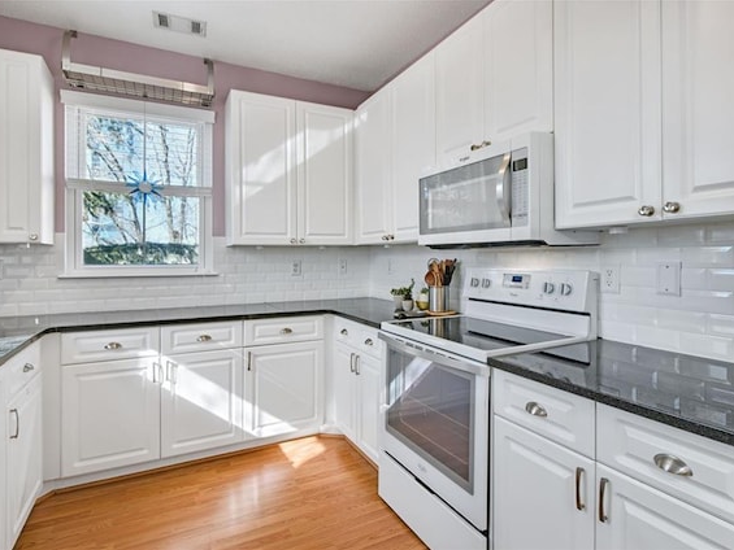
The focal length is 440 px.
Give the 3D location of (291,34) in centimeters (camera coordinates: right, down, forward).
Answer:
(-47, -152, 277)

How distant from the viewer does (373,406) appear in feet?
8.28

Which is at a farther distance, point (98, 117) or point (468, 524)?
point (98, 117)

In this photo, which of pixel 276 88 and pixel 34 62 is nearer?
pixel 34 62

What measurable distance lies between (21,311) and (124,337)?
29.4 inches

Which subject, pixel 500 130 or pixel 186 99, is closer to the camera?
pixel 500 130

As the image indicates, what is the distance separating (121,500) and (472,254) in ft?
7.66

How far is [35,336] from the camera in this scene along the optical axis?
2.10 meters

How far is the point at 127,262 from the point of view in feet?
9.72

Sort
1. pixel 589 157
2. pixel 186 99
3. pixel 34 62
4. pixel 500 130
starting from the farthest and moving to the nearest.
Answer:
1. pixel 186 99
2. pixel 34 62
3. pixel 500 130
4. pixel 589 157

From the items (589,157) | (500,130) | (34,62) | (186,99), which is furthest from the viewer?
(186,99)

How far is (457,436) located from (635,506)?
2.27 feet

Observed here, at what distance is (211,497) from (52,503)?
797mm

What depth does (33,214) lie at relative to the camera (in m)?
2.40

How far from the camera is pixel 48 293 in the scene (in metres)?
2.70

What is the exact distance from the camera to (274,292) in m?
3.35

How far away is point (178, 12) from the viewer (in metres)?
2.52

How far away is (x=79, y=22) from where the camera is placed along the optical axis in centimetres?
263

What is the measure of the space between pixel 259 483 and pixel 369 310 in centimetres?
119

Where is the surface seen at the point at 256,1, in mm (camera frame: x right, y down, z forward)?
(-609, -1508, 2433)

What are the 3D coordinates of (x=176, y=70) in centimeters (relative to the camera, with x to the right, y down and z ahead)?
(-130, -140, 301)

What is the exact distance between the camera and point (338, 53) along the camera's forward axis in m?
3.03

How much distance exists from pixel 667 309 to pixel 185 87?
111 inches
